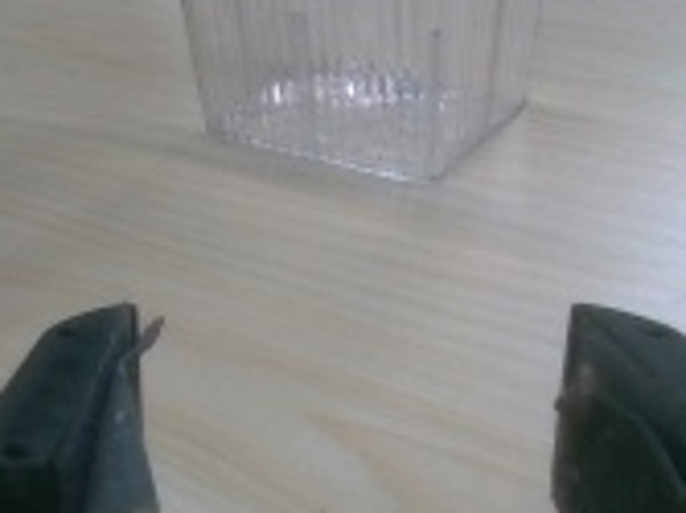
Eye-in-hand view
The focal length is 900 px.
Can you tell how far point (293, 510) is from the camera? 7.3 in
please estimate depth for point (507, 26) 12.2 in
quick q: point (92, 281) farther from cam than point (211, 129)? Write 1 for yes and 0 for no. 0
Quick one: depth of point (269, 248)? 10.7 in
